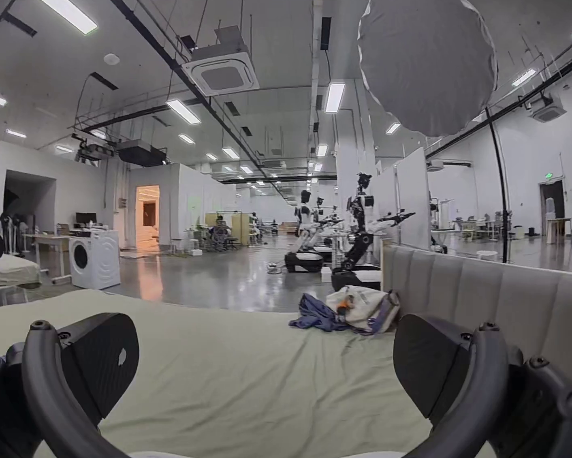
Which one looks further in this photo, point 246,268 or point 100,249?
point 246,268

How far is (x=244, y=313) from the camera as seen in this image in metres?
1.177

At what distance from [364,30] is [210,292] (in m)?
3.324

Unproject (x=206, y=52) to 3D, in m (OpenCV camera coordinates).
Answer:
(-1.130, -2.611, 2.596)

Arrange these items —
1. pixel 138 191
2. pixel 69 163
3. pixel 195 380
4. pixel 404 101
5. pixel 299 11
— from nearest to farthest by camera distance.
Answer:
pixel 195 380, pixel 404 101, pixel 299 11, pixel 69 163, pixel 138 191

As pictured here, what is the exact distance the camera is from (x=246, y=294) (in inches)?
121.01

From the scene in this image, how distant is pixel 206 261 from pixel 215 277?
183.1 cm

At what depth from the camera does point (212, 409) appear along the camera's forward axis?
45.3 centimetres

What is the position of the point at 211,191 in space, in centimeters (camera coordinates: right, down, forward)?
(-266.6, -132.4, 786.5)

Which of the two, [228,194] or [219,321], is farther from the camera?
[228,194]

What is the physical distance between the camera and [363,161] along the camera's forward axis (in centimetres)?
607.7

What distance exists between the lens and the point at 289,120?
7.775 metres

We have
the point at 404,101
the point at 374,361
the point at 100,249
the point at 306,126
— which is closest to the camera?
the point at 374,361

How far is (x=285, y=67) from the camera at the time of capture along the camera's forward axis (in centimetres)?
538.2

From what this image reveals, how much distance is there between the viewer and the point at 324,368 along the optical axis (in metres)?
0.665

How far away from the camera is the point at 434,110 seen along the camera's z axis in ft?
2.927

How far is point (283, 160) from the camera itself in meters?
8.448

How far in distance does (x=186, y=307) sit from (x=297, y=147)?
803.2cm

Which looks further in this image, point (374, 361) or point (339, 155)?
point (339, 155)

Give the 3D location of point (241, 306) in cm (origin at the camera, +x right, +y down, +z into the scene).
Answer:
(-50.6, 91.1, 256.7)

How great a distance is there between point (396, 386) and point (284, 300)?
2.367 meters

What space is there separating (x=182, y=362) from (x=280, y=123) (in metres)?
8.505

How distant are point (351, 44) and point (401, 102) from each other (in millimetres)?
5111
